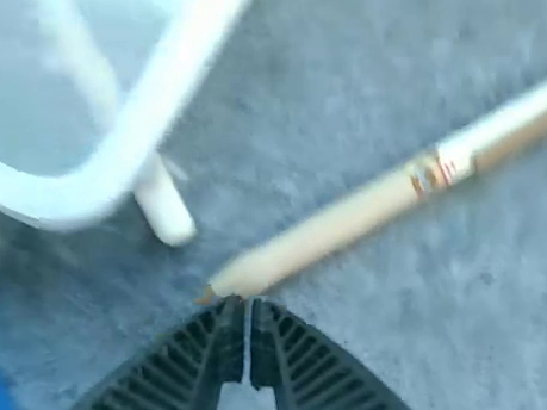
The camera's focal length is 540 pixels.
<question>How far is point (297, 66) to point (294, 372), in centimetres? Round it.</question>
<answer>10</answer>
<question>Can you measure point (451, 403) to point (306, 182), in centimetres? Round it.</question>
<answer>7</answer>
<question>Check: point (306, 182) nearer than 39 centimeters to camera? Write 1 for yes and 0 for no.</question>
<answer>1</answer>
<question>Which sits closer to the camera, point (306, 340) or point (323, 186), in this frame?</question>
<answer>point (306, 340)</answer>
